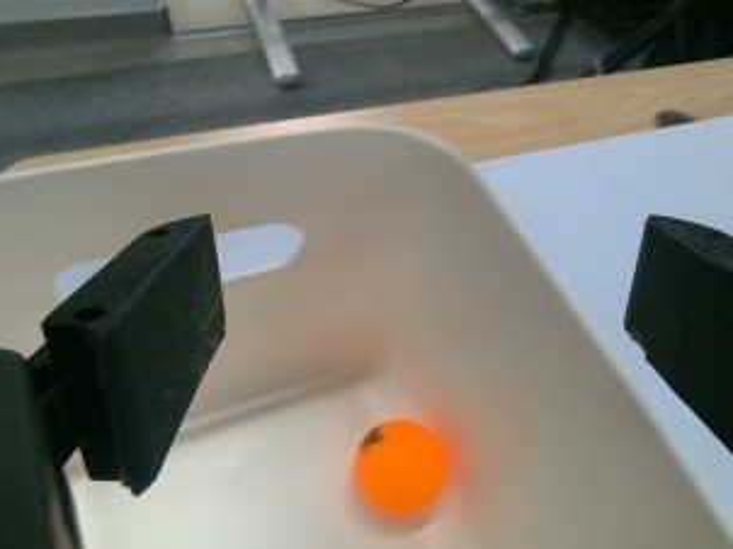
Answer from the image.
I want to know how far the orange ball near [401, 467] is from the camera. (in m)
0.225
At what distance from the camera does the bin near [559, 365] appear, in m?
0.143
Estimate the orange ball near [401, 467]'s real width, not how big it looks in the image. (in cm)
4.0
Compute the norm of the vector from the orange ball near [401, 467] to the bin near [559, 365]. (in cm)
10.7
